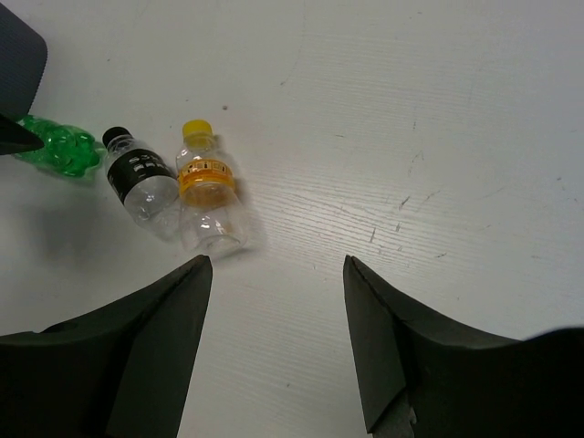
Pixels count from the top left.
Suppose the gripper grabbed at its current spot and missed the black-labelled bottle seen at (x=144, y=182); from the camera's view, was the miss to the right or left of the black-labelled bottle seen at (x=144, y=182)?
a. right
b. left
Answer: a
The black-labelled bottle seen at (x=144, y=182) never gets reached by a sideways scan starting at the image centre if the scan goes which way, right or left?
a. left
b. right
Answer: b
Suppose the yellow cap seen at (x=193, y=127) gets nudged to the right in the picture; would it end up more centred?
a. yes
b. no
Answer: a
